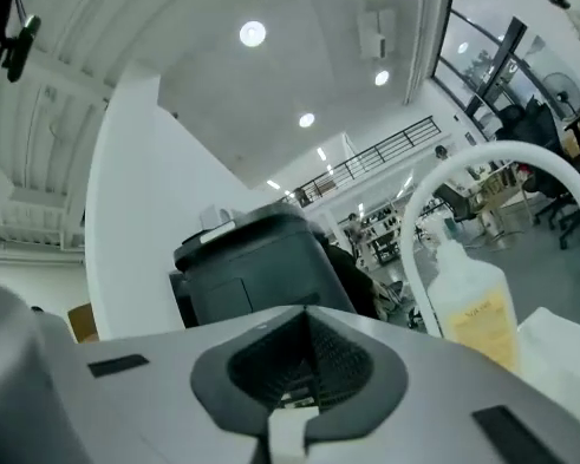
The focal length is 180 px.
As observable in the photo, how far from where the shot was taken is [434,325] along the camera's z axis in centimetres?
17.1

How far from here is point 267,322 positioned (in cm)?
8.7

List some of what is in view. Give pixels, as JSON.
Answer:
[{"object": "white curved pipe", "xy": [561, 167]}]

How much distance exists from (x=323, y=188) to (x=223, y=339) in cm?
638.3

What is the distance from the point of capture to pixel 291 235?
58.4 centimetres

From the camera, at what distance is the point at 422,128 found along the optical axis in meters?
4.277

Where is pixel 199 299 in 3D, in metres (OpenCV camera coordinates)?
(-0.326, 0.242, 0.596)

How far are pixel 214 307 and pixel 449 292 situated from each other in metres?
0.627

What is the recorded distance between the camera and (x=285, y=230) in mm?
585

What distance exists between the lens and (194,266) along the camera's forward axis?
609 millimetres

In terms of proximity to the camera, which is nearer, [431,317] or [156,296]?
[431,317]

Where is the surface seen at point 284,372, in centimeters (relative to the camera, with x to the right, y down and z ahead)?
(-0.5, 7.7, 8.5)

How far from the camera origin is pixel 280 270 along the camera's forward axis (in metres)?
0.552

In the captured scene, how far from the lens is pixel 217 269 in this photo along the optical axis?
0.584 m

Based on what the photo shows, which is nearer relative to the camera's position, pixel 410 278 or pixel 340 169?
pixel 410 278

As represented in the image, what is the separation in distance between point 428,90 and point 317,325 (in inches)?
276.71

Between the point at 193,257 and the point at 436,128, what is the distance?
6.908 meters

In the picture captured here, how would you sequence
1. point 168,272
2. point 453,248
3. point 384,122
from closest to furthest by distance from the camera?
point 453,248 → point 168,272 → point 384,122
